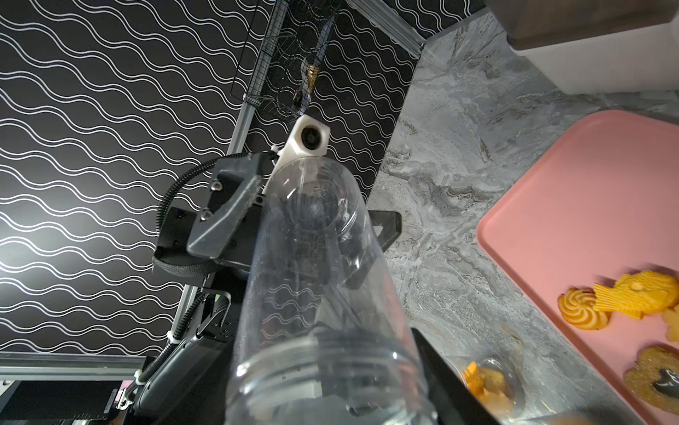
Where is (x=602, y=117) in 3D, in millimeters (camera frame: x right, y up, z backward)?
(347, 107, -301)

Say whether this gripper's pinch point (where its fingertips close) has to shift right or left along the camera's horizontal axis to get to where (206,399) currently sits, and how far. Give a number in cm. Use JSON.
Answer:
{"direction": "left", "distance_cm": 3.3}

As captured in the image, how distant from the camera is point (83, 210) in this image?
1.609 feet

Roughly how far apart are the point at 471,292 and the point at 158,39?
0.745 m

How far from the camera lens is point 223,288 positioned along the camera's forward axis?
26.3 centimetres

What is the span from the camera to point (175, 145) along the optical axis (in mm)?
533

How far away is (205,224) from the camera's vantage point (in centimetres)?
16.6

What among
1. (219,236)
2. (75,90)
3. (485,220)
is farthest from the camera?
(75,90)

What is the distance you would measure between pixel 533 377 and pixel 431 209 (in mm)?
284

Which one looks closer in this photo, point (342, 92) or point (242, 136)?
point (242, 136)

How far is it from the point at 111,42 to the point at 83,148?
0.201 metres

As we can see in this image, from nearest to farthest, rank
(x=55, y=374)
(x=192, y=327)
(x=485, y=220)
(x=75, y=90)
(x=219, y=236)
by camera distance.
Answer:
(x=219, y=236) → (x=192, y=327) → (x=485, y=220) → (x=75, y=90) → (x=55, y=374)

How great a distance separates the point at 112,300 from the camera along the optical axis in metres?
0.540

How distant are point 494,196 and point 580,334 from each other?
0.649ft

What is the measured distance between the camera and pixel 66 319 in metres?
0.515

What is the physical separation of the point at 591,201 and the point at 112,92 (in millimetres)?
805

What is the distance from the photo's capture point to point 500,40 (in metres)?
0.467

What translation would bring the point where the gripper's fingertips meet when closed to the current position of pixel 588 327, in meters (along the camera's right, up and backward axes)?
(0.284, -0.072, -0.165)

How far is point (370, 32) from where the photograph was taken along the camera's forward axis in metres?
0.689

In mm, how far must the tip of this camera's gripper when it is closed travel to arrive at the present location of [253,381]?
38

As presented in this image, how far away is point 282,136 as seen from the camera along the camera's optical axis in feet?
2.071

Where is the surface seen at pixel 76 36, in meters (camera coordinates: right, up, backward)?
(-0.469, 0.296, -0.438)

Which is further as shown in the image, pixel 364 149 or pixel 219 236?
pixel 364 149

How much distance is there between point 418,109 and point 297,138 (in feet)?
1.902

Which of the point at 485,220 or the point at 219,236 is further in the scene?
the point at 485,220

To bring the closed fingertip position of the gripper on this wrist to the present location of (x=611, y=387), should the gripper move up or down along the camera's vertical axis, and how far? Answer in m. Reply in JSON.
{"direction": "down", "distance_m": 0.119}

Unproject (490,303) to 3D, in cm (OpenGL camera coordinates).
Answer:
(24.4, -13.4, -35.7)
